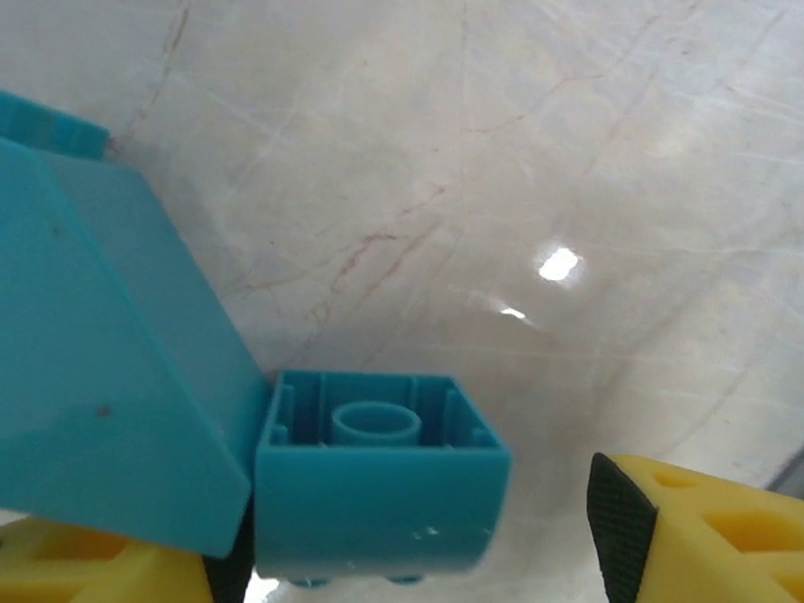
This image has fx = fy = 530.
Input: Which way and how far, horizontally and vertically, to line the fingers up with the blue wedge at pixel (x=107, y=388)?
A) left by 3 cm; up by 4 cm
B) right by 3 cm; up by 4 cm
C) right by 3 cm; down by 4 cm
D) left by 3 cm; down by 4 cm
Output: A) left by 3 cm; up by 4 cm
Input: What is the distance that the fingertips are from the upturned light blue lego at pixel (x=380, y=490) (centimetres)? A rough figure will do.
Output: 3 cm
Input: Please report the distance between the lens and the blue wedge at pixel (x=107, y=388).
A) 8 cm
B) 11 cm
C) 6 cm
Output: C) 6 cm
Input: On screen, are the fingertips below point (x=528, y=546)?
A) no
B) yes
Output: A) no
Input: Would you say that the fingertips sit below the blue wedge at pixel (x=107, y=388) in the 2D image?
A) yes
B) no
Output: A) yes
